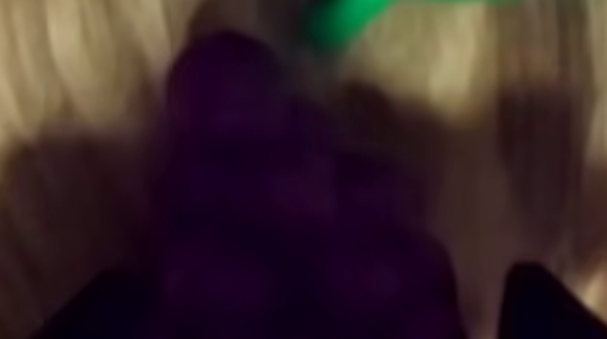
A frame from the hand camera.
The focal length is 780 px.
Question: how far away is the point at (x=34, y=324) from the camera in this shot
Roughly is fine.
Answer: roughly 14 cm

Question: Measure the point at (x=334, y=221) to the point at (x=381, y=64), straight line. Roughly is fine.
Answer: roughly 4 cm

Question: From the camera's viewpoint, is the point at (x=498, y=207) closer in than the point at (x=310, y=286)?
Answer: no

